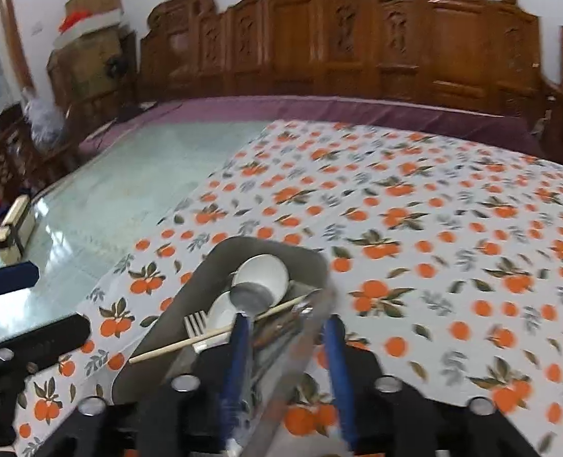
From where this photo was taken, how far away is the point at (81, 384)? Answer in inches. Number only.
10.1
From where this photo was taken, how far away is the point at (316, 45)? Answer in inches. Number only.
46.9
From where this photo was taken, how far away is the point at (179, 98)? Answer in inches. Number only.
65.5
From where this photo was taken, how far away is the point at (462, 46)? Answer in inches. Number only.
35.9
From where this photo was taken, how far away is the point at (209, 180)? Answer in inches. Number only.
21.4
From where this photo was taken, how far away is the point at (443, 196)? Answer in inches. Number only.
16.5
